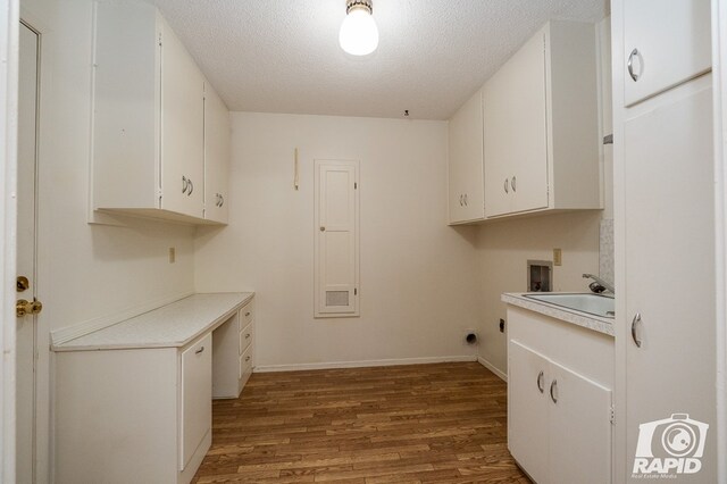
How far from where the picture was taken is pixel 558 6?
1633 mm

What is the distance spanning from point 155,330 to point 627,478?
209 cm

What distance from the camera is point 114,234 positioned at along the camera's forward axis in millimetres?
1744

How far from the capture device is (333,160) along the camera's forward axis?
3.00 metres

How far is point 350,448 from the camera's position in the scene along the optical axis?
1.80m

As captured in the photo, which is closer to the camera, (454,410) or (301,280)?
(454,410)

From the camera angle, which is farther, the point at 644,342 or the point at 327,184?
the point at 327,184

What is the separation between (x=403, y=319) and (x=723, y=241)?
8.60ft

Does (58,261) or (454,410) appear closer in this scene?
(58,261)

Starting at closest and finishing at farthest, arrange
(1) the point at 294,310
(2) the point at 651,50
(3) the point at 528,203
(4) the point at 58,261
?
(2) the point at 651,50
(4) the point at 58,261
(3) the point at 528,203
(1) the point at 294,310

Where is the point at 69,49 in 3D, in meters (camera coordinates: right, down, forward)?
(-1.43, -0.94, 1.46)

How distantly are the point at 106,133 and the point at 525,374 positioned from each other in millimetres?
2498

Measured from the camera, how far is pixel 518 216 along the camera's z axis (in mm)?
2203

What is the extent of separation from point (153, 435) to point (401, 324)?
85.3 inches

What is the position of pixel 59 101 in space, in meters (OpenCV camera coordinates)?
(-1.44, -0.66, 1.42)

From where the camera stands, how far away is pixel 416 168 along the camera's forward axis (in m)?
3.13

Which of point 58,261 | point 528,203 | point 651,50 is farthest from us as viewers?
point 528,203

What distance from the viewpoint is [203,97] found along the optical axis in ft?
7.28

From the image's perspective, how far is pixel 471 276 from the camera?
125 inches

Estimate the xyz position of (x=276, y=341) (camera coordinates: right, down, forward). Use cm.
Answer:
(-85, 97, 294)

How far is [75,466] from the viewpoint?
134cm

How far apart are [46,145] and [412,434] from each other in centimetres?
248

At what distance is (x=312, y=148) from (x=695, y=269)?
2.77m
